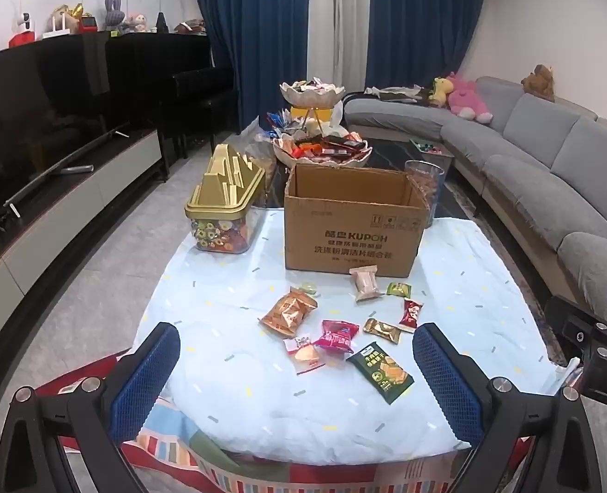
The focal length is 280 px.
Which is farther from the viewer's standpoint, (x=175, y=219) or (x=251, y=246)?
(x=175, y=219)

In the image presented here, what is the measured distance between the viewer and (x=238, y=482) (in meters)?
0.270

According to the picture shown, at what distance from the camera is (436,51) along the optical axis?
6.984 ft

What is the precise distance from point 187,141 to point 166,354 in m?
2.466

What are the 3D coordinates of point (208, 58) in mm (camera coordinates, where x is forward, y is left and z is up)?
(2357, 974, 1946)

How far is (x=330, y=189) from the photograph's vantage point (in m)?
0.568

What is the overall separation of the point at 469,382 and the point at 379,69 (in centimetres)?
297.8

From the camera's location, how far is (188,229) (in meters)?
1.346

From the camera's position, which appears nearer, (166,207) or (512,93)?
(166,207)

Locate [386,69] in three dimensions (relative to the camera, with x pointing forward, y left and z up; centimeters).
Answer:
(232.7, -83.3, 174.9)

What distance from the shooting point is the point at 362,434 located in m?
0.287

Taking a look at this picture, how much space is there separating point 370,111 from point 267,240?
5.674 feet

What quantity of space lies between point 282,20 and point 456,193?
7.075ft

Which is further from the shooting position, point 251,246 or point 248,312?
point 251,246

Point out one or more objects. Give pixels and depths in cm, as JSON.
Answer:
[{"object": "gold-lidded candy container", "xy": [225, 207], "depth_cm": 49.9}, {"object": "open cardboard box", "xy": [352, 225], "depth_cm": 44.6}, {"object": "orange bag", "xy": [288, 311], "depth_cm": 40.8}, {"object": "pale blue cloth", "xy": [253, 401], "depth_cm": 32.2}]

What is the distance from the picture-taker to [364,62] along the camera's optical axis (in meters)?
2.338

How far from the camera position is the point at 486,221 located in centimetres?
143.1

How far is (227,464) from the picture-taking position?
0.275 metres
